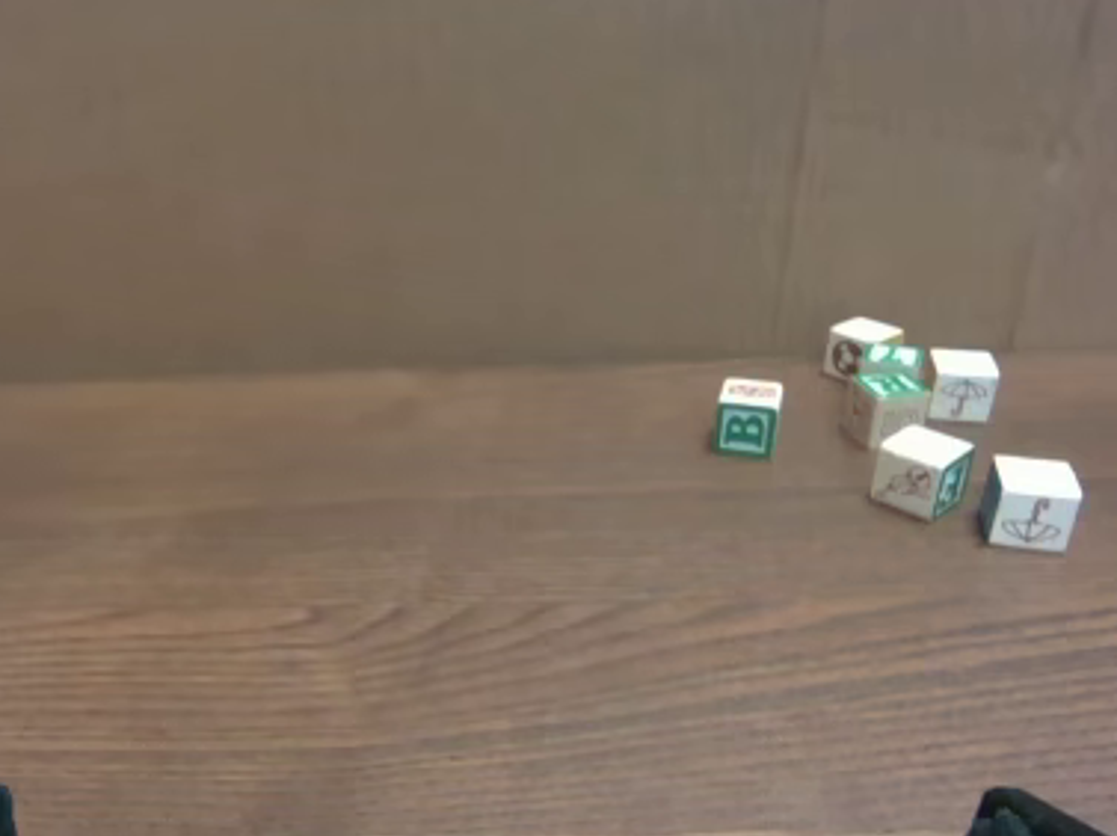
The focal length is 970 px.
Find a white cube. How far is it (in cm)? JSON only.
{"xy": [1032, 493], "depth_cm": 39.7}
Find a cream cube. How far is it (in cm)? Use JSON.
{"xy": [919, 472], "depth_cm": 42.6}
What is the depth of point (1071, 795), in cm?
29.8
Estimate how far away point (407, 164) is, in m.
0.565
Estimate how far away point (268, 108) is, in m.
0.555
